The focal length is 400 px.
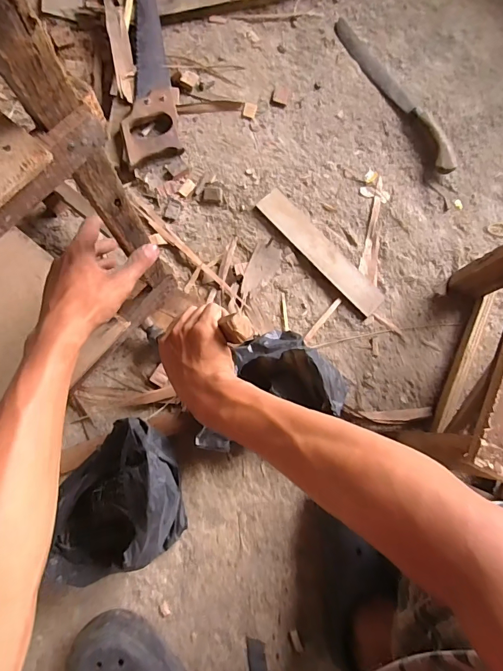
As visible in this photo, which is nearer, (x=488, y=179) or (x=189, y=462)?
(x=189, y=462)

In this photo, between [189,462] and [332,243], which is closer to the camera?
[189,462]

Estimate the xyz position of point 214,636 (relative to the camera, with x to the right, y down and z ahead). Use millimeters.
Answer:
(-50, 409, 538)

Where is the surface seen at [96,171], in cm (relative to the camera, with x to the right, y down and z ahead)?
(-12.0, -12.7, 30.6)

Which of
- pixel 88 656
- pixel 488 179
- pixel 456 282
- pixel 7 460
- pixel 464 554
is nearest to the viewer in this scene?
pixel 464 554

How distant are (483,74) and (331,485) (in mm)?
874

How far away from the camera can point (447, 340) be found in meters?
0.663

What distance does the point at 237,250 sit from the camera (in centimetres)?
65.7

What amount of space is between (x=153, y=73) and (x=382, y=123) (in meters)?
0.414

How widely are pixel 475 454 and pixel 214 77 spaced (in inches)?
28.14

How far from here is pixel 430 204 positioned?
0.709m

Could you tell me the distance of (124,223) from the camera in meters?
0.383

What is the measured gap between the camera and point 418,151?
71.5 cm

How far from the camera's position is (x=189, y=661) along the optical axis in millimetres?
529

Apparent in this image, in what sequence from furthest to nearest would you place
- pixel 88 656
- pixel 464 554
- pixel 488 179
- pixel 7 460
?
pixel 488 179 → pixel 88 656 → pixel 7 460 → pixel 464 554

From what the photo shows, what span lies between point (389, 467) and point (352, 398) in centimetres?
37.4

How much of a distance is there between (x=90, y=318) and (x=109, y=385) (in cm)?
24.7

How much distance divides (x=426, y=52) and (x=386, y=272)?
44.7 centimetres

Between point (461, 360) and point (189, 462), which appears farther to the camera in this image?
point (461, 360)

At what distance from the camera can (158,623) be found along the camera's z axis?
53.3 centimetres

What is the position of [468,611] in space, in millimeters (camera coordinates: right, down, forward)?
(120, 152, 218)

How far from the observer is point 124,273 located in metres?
0.394

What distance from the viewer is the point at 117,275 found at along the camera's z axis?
0.391m
